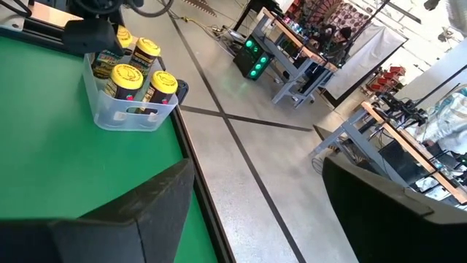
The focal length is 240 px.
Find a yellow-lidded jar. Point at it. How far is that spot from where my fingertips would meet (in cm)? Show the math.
Where the fingertips would meet: at (255, 170), depth ≈ 10.9 cm
Yellow-lidded jar: at (147, 52), depth ≈ 49.3 cm
Forward = object depth − fingertip depth = 49.3 − 10.9 = 38.4 cm
Right of the fingertips ≈ -19.0 cm
Down from the fingertips ≈ -18.1 cm
Distance = √(forward² + right² + down²) = √(38.4² + (-19.0)² + (-18.1)²) = 46.5 cm
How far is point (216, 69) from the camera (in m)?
3.026
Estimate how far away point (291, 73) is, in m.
3.179
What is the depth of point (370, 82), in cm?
485.6
